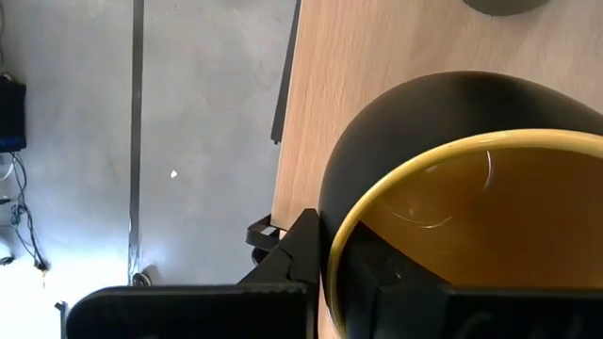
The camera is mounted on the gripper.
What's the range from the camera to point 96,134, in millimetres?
1791 mm.
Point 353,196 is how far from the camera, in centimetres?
7.9 cm.
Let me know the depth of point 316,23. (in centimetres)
20.3 cm.
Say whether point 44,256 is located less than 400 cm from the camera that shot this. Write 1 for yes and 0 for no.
1
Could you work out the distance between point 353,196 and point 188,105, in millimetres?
1557 mm.
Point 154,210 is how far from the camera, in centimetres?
171.2 cm.
